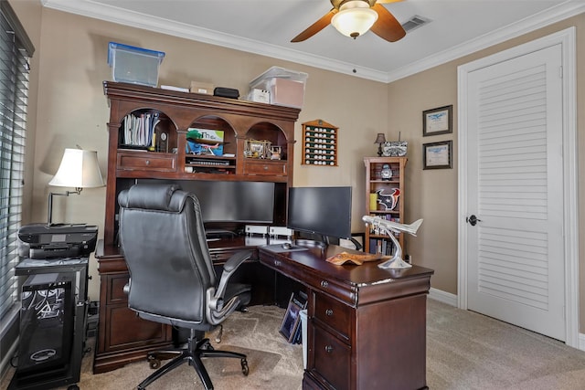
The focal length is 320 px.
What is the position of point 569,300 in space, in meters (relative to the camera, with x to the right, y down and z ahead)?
(2.17, 0.83, 2.52)

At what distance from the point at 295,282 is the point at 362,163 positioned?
1782 millimetres

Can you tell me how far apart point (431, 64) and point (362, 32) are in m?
1.99

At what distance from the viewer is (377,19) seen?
205 cm

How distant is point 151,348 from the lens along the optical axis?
218 centimetres

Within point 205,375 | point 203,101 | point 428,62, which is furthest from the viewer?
point 428,62

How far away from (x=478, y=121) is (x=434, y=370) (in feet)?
7.65

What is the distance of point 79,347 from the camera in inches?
74.3

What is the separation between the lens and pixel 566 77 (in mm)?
2551

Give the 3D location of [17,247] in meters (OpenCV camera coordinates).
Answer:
(-1.87, 0.36, 2.18)

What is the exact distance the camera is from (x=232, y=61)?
3.26m

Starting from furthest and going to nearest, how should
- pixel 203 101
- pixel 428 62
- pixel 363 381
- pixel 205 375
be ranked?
1. pixel 428 62
2. pixel 203 101
3. pixel 205 375
4. pixel 363 381

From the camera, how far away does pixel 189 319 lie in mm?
1705

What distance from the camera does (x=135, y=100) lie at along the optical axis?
2455 millimetres

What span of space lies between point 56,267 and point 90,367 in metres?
0.73

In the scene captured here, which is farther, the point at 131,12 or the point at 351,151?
the point at 351,151

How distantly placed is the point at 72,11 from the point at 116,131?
44.2 inches

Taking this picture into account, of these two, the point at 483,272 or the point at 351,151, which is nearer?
the point at 483,272

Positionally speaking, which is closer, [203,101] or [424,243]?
[203,101]

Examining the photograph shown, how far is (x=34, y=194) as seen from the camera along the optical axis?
2447 mm

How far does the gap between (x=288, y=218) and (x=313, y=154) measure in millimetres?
1181

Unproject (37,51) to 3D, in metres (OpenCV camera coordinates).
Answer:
(-1.96, -1.10, 2.46)

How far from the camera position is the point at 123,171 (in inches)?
96.3
